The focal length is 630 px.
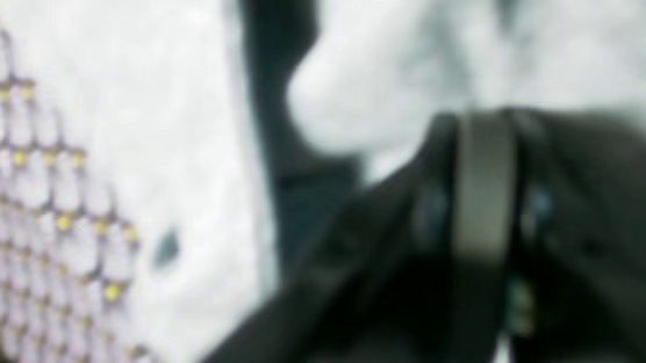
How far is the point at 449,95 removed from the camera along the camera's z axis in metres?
0.12

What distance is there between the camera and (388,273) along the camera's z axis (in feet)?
0.28

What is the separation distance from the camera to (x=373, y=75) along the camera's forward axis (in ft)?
0.41

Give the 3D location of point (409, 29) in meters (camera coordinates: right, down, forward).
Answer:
(0.016, -0.027, 0.114)

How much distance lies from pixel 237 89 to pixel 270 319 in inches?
3.55

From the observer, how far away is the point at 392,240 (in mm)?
88

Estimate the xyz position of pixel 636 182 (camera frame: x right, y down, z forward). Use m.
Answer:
(0.049, 0.000, 0.092)

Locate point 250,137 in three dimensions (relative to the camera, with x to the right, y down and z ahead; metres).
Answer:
(-0.016, -0.010, 0.158)

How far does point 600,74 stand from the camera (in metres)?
0.09

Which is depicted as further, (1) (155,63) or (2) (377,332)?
(1) (155,63)

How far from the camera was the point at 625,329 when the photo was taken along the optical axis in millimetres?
64

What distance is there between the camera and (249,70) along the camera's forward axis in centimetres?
15.1

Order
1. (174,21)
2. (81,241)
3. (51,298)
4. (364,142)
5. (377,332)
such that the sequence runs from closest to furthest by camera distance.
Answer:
(377,332) → (364,142) → (174,21) → (81,241) → (51,298)

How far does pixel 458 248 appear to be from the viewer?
0.301 feet

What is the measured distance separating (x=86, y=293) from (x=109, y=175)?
0.09 metres

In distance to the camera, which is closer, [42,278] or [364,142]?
[364,142]

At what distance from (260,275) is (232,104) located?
4.5 centimetres

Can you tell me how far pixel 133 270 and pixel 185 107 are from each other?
3.63 inches

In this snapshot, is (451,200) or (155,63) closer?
(451,200)

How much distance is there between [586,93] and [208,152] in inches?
4.41

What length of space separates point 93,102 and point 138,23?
0.05 meters

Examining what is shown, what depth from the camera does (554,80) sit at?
0.10m

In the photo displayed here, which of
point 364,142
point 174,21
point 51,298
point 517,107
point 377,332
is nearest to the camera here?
point 377,332
